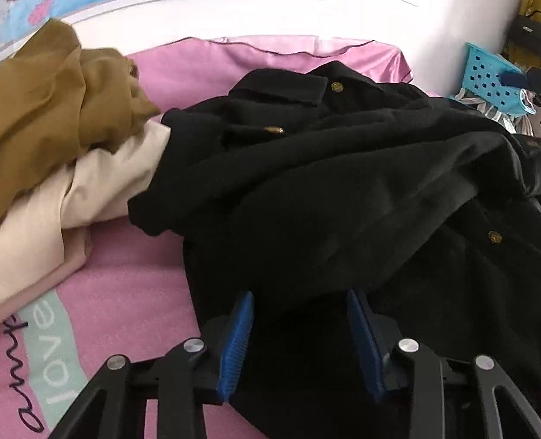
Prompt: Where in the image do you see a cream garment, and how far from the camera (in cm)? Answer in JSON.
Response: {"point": [79, 199], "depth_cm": 12.4}

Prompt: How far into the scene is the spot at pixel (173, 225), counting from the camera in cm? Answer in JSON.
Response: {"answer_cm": 13.3}

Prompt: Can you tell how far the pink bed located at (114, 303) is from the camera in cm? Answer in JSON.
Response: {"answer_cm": 13.8}

